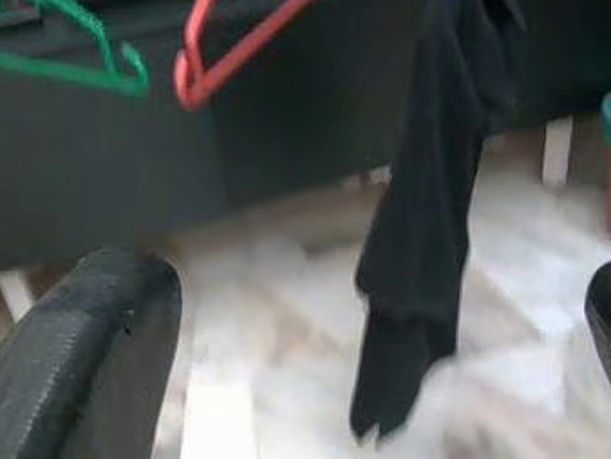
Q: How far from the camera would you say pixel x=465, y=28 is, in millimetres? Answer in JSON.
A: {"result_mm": 659}
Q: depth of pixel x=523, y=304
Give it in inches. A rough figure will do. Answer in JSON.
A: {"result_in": 49}
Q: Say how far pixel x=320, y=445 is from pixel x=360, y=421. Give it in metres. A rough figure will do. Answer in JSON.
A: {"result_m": 0.16}
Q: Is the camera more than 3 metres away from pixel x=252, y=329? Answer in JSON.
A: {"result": false}
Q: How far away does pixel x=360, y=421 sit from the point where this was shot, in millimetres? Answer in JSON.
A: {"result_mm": 894}
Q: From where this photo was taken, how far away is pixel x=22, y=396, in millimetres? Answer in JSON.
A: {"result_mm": 64}
